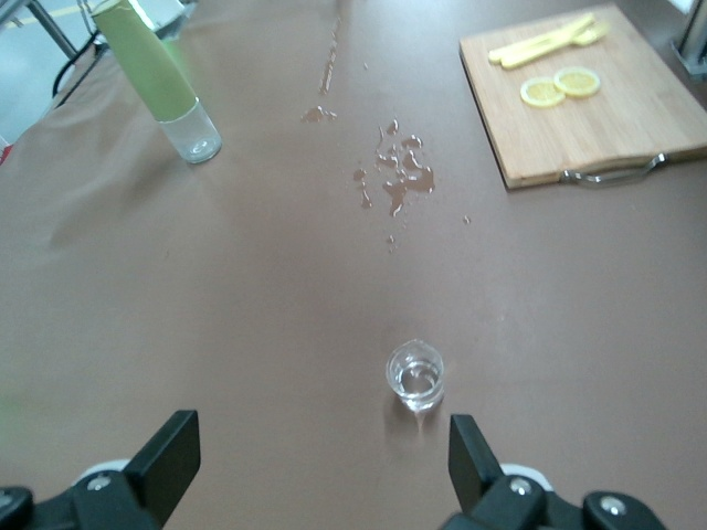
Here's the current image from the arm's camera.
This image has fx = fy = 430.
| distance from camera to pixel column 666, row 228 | 44.4 cm |
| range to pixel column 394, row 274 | 48.7 cm |
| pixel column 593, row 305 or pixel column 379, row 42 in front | Pixel column 593, row 305 |
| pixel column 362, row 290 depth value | 48.4 cm |
